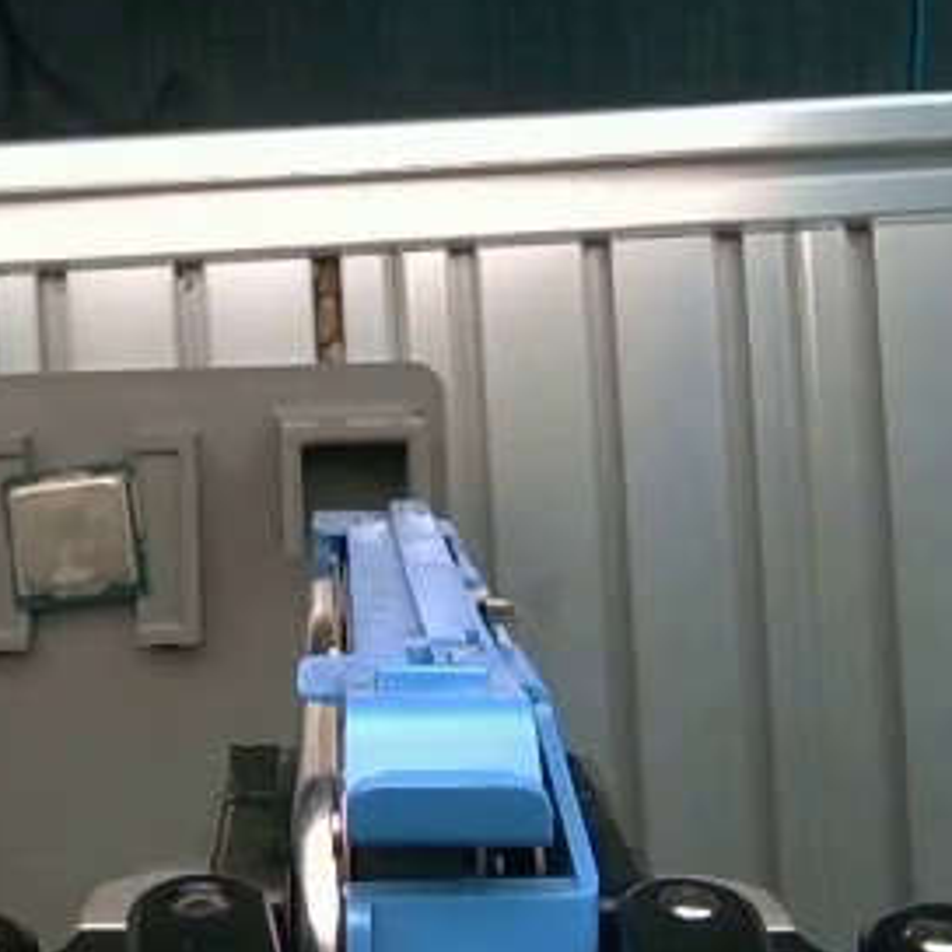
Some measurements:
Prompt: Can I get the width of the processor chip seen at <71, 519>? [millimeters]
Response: 35 millimeters, roughly.

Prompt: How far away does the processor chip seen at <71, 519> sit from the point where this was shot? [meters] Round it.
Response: Somewhere near 0.38 meters.

